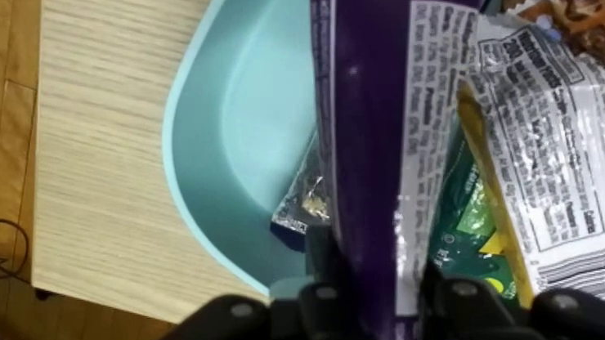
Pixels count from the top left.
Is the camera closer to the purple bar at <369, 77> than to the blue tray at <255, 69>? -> yes
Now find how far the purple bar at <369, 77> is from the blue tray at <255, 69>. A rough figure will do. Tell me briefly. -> 4 inches or so.
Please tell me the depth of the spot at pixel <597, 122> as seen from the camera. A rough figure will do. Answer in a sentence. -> I'd estimate 7 inches.
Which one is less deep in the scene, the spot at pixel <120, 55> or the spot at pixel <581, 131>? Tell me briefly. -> the spot at pixel <581, 131>
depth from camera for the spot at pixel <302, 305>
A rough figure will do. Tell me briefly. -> Roughly 5 inches from the viewpoint.
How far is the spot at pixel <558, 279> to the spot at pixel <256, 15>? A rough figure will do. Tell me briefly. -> 5 inches
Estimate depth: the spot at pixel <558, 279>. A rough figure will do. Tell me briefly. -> Around 8 inches.
